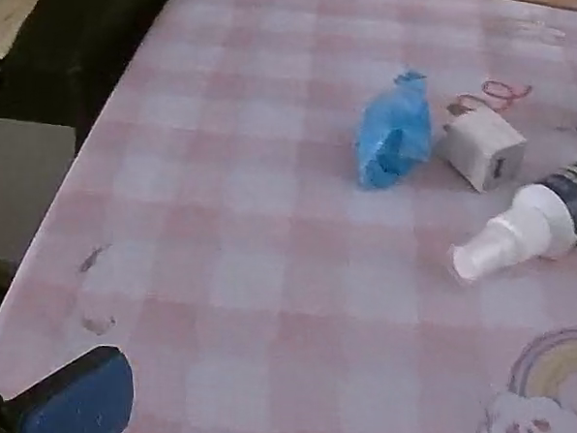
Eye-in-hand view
Question: Seen from the camera, in which direction would pushing the spray bottle @ (567, 201) sideways never bring it nearer to the blue packet @ (390, 139): left or right?
Answer: Right

Question: Would sliding the white charger cube @ (482, 153) rightward in the image start closing the horizontal gap to the blue packet @ (390, 139)?
Answer: No

